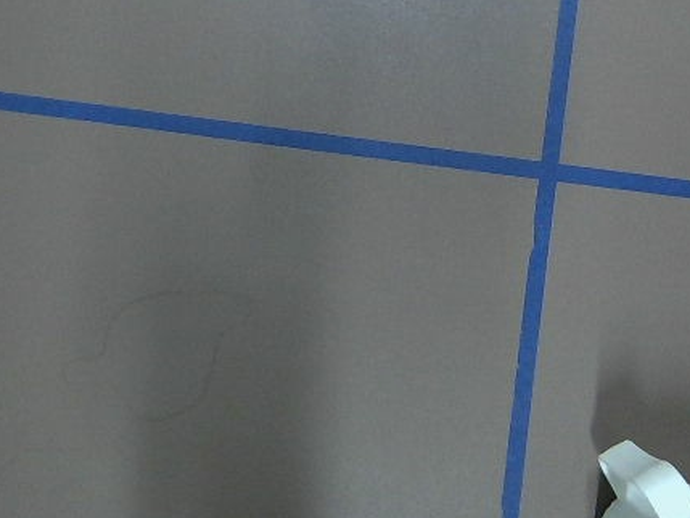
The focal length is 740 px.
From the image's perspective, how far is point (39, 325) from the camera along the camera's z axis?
16.26 inches

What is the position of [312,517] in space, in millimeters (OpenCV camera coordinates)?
(-17, 137, 402)

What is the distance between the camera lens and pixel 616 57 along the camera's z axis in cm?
40.8

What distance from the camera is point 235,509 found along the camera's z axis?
404 mm

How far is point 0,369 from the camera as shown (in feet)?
1.354

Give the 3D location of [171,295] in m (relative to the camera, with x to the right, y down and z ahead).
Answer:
(-0.094, 0.020, 0.411)

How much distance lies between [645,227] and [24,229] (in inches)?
13.44

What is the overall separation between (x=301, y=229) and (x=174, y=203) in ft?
0.234

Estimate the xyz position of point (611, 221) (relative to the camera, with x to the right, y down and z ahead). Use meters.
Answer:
(0.147, -0.021, 0.404)

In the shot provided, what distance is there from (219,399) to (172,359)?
3.3 centimetres

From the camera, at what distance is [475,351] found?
0.403 metres

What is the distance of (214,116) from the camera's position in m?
0.415

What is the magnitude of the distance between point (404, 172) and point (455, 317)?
8.5 cm

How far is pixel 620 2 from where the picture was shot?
1.343 ft

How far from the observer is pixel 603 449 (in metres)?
0.398

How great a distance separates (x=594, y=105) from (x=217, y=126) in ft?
0.689

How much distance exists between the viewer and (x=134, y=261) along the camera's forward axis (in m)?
0.413

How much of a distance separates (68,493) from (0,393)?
65mm
